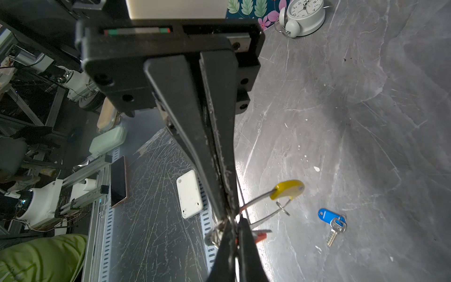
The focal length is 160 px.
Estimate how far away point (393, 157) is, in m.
0.318
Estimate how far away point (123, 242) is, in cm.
49.5
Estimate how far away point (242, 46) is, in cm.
10.8
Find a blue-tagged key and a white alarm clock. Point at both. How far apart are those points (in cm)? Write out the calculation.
Blue-tagged key: at (326, 215), depth ≈ 32.5 cm
White alarm clock: at (301, 19), depth ≈ 47.2 cm
Offset in the image plane ≈ 48.0 cm
Depth offset = 47.2 - 32.5 = 14.7 cm
Straight-line distance = √(offset in the image plane² + depth offset²) = √(48.0² + 14.7²) = 50.2 cm
